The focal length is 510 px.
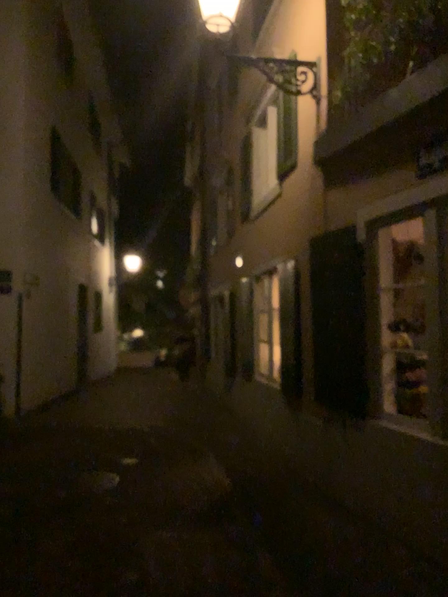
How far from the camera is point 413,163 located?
344cm

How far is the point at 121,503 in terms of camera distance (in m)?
4.54

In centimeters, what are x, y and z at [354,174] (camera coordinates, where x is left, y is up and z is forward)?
(-106, 94, 409)

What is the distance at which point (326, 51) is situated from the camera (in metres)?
4.59

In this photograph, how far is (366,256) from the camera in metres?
3.96

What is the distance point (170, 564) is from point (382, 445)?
66.4 inches

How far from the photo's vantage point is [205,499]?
4613 mm

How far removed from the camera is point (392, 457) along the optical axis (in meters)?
3.57

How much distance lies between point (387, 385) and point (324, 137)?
2.15m

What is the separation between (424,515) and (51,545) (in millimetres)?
2606

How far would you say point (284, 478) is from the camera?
4957 mm

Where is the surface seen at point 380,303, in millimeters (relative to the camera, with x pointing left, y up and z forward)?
(-1228, -87, 3963)

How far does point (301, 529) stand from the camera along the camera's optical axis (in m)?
3.82

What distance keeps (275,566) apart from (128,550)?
1.04 m

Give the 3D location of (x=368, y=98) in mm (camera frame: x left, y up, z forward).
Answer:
(-1094, 1459, 3812)

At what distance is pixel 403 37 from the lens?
3.21 meters
